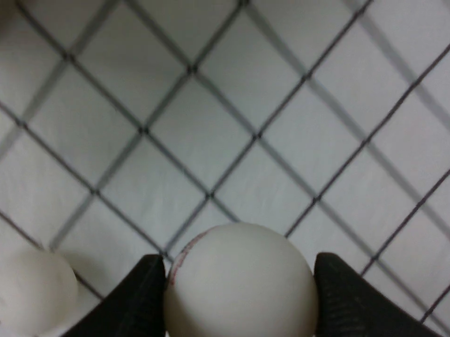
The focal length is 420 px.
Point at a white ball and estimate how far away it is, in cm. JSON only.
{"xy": [241, 294], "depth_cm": 9.6}
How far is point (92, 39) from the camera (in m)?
0.214
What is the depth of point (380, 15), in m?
0.225
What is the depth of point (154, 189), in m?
0.229
